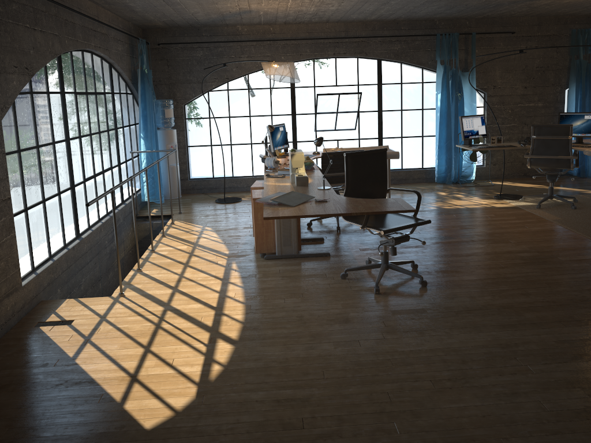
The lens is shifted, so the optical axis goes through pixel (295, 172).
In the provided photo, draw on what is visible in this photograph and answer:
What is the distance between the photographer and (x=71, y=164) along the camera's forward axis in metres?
4.75

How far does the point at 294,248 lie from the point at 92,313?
5.86 feet

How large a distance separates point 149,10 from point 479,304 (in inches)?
189

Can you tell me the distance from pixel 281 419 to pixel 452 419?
0.78 metres

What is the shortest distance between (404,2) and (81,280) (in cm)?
466

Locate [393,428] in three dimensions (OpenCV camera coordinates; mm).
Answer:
(436, 1140, 2259)

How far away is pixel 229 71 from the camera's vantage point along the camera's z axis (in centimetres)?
770

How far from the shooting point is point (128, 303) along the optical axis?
377 centimetres

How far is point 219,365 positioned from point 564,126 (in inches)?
197

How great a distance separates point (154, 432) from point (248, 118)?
2022 centimetres

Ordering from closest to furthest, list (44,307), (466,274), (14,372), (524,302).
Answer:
1. (14,372)
2. (524,302)
3. (44,307)
4. (466,274)

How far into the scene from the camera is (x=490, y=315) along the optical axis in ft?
11.0

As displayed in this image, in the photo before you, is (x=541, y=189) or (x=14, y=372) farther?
(x=541, y=189)

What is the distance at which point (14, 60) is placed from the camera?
11.9 feet

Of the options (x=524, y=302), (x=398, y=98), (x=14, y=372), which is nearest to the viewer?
(x=14, y=372)

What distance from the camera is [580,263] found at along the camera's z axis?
424cm

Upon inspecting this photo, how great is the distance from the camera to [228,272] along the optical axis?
4341 millimetres

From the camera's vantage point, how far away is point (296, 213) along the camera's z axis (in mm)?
3231

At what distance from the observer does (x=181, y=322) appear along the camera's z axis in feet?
11.2

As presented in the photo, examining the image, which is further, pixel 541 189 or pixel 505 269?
pixel 541 189

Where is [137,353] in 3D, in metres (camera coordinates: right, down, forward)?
(-0.93, 1.08, 3.01)

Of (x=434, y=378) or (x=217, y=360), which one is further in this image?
(x=217, y=360)

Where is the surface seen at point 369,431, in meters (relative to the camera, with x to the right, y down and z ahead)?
(0.33, 1.15, 2.25)
